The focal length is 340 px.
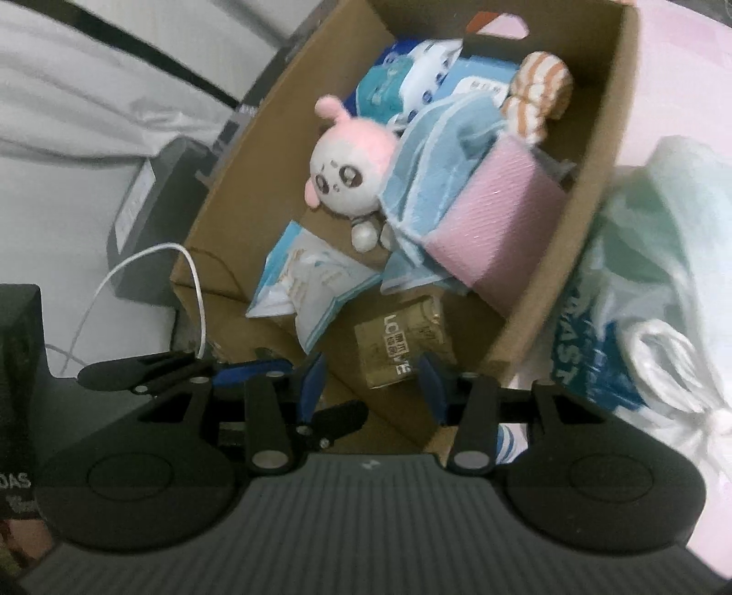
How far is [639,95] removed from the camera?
213 millimetres

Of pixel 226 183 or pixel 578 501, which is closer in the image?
pixel 578 501

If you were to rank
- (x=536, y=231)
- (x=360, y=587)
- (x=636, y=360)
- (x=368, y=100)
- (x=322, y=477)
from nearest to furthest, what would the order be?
(x=360, y=587) → (x=322, y=477) → (x=636, y=360) → (x=536, y=231) → (x=368, y=100)

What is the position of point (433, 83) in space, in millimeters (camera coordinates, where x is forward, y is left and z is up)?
(291, -57, 208)

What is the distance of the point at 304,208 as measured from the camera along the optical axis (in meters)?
0.376

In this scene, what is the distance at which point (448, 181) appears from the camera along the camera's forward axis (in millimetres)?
229

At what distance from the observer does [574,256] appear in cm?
14.4

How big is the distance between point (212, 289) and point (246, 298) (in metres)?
0.047

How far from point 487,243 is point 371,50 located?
27.7cm

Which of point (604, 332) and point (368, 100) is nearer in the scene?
point (604, 332)

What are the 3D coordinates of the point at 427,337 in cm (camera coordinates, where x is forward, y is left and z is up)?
(25.9, -3.9, -3.4)

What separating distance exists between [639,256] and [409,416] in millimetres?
214

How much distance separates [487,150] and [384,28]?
23.4 cm

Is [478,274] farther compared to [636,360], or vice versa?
[478,274]

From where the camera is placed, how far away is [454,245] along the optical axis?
224 millimetres

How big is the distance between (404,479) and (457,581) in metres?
0.023

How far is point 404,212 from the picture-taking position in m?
0.236

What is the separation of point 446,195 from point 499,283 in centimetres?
7.1

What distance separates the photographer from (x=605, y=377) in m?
0.140

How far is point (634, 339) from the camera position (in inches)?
4.86

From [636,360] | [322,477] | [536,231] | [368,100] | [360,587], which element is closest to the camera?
[360,587]

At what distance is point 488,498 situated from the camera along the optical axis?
48 mm

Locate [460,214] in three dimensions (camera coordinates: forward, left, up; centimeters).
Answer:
(22.2, -5.6, 5.3)
